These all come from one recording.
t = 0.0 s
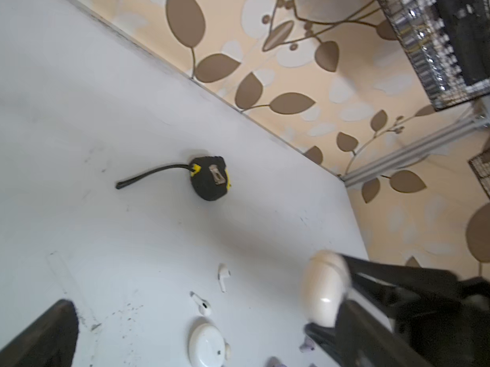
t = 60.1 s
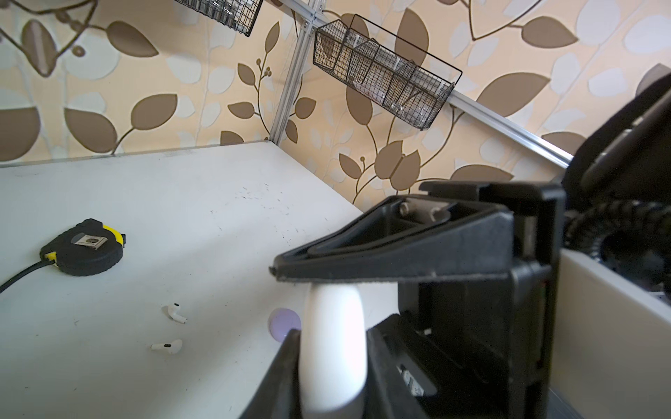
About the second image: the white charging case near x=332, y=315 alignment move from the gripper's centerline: 0 millimeters left, 25 millimeters up
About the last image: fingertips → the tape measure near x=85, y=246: 402 millimeters
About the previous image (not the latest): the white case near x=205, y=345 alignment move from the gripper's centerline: 0 millimeters right, 235 millimeters down
